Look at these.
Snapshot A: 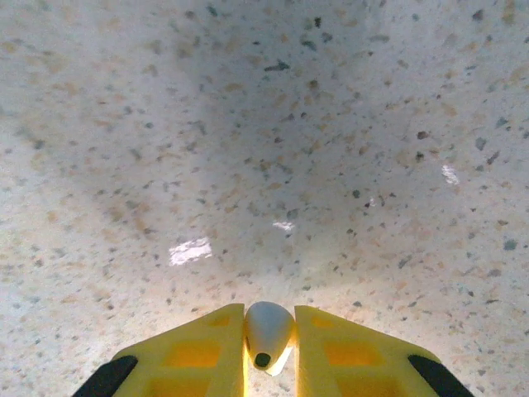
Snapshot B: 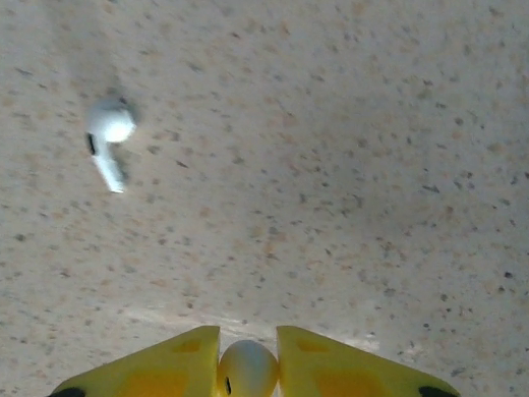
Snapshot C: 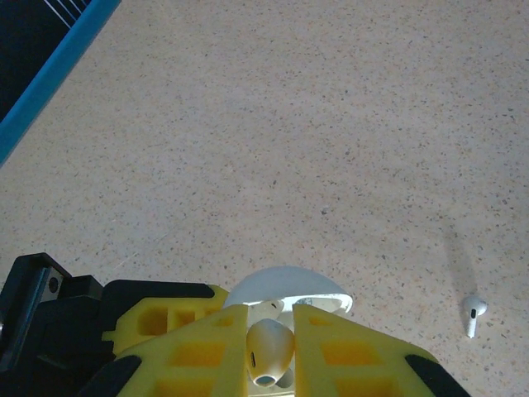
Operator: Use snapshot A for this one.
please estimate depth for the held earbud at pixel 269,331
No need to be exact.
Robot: Approximately 90 millimeters
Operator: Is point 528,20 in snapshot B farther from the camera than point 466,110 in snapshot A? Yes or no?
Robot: Yes
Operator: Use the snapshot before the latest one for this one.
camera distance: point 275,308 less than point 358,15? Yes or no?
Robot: No
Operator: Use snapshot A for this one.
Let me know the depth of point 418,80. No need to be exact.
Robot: Approximately 71 millimeters
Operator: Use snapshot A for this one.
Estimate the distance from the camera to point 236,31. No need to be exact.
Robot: Approximately 69 millimeters
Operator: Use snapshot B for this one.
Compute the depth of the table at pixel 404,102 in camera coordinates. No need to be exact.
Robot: Approximately 130 millimeters
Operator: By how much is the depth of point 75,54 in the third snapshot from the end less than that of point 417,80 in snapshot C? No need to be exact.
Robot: 297 millimeters
